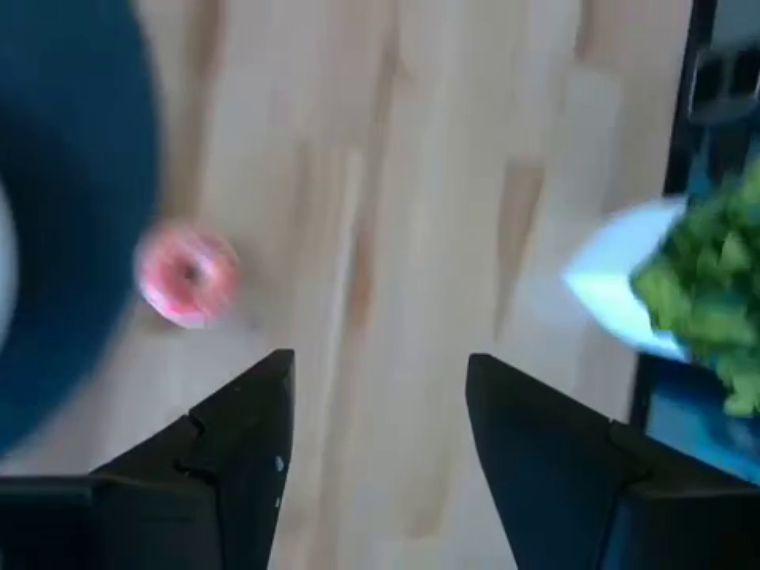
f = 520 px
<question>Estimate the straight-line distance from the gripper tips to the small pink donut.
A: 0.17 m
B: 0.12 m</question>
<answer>A</answer>
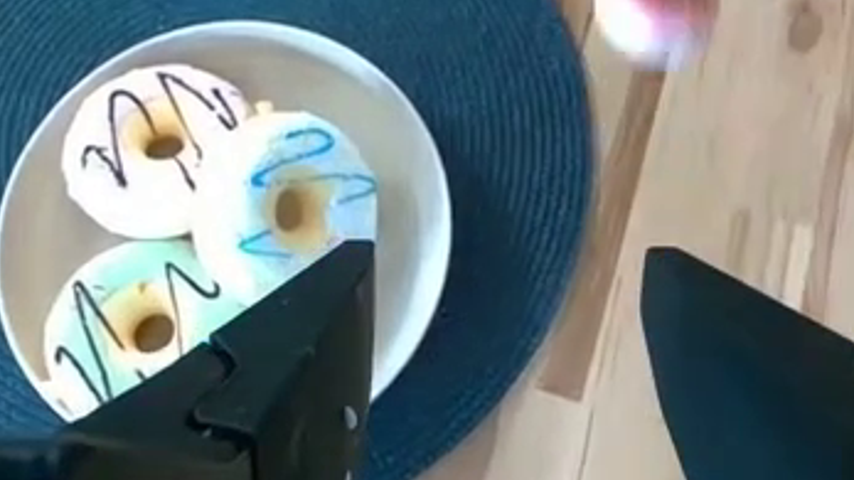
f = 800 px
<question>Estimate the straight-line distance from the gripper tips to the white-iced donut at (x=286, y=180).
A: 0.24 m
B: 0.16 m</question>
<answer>A</answer>
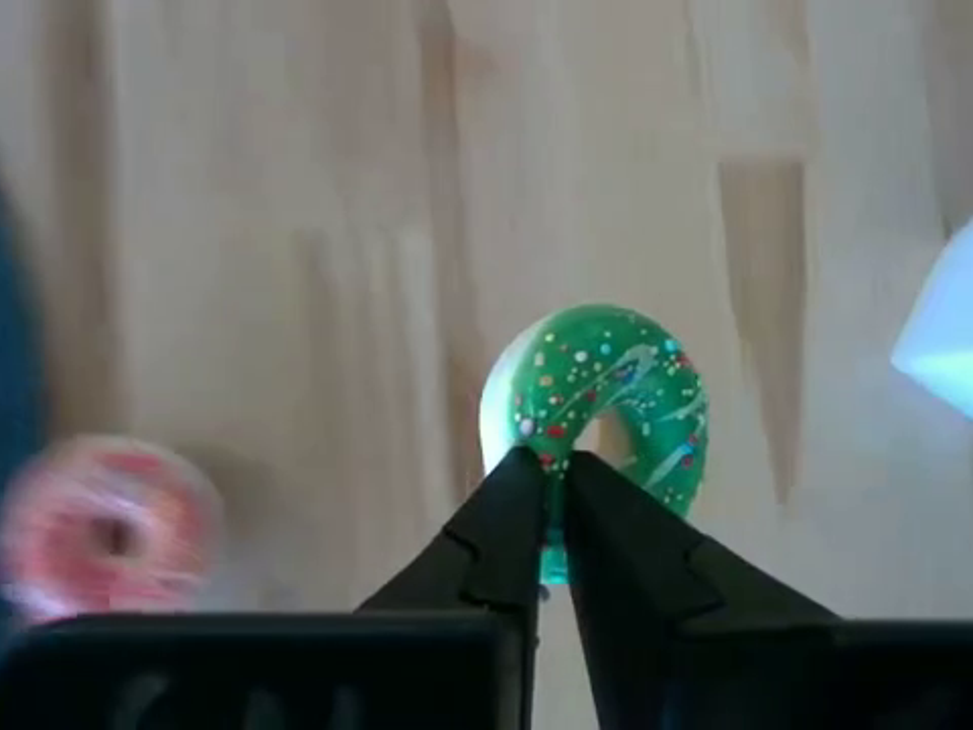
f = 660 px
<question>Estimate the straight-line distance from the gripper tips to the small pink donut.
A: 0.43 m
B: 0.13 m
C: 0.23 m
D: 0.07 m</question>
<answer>B</answer>
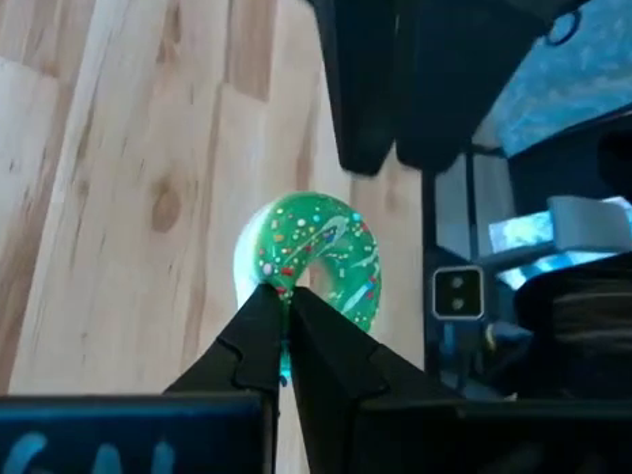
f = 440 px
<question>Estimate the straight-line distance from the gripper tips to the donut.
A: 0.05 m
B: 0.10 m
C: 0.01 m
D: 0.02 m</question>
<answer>D</answer>
